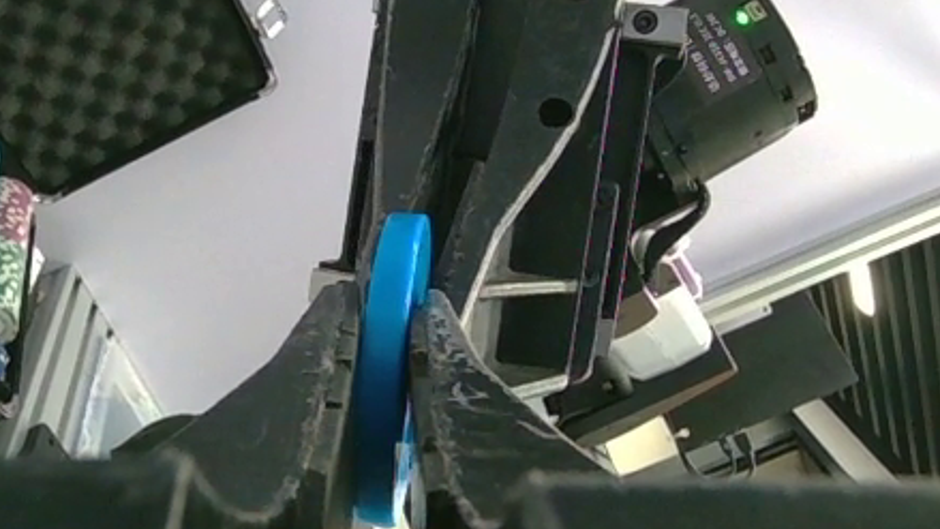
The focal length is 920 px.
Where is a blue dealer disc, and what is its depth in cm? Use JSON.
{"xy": [403, 249], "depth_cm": 13.7}
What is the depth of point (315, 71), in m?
0.79
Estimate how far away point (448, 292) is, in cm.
17.4
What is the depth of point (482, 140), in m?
0.20
